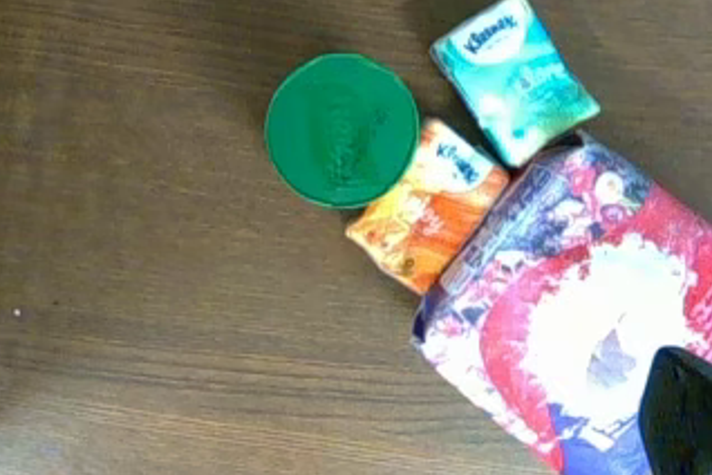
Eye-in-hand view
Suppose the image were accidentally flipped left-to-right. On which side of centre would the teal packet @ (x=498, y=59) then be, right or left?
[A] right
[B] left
B
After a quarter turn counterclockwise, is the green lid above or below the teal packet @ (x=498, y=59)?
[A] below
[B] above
A
